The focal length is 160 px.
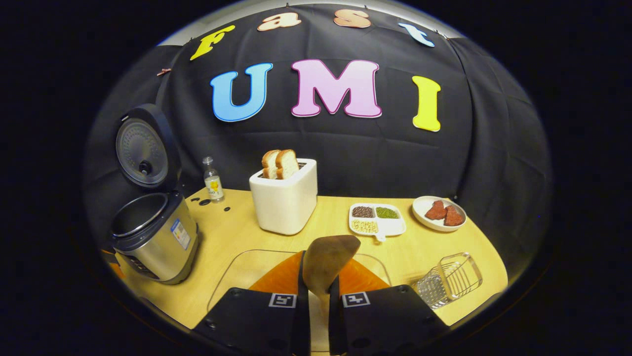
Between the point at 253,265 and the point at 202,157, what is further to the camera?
the point at 202,157

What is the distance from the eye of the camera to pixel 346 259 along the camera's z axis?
7.8cm

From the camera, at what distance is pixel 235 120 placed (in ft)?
1.834

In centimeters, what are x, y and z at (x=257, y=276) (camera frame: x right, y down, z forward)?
(-11.6, 20.8, 24.1)

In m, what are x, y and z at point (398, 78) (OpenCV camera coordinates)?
(0.345, -0.496, 0.464)

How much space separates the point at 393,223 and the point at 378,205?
0.352 ft

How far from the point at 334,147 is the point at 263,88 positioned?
0.402 meters

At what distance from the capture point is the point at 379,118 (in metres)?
0.544

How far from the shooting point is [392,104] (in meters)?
0.516

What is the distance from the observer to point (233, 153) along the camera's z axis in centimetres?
61.8

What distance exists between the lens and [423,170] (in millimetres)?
616

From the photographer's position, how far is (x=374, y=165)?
0.619 metres

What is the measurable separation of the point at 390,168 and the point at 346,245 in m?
0.624

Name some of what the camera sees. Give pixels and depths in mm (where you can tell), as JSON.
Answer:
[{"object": "white toaster", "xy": [284, 195], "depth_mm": 331}, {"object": "cooker", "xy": [150, 232]}, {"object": "spoon", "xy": [326, 257], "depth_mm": 79}, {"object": "wire chopstick holder", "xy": [449, 279]}, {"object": "small bottle", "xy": [213, 180], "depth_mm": 473}]

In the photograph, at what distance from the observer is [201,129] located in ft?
1.887

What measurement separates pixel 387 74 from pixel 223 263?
35.07 inches

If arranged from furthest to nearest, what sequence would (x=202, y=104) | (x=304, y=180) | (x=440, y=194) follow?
(x=440, y=194) → (x=202, y=104) → (x=304, y=180)

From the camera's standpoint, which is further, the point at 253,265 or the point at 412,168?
the point at 412,168
